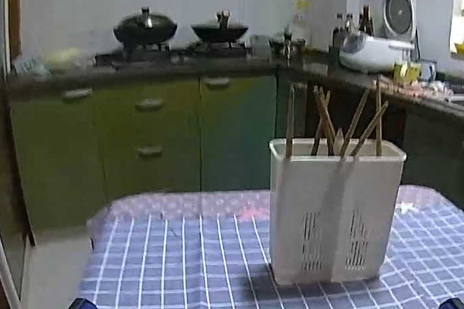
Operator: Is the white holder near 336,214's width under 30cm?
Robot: yep
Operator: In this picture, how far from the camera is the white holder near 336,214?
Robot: 44.6cm
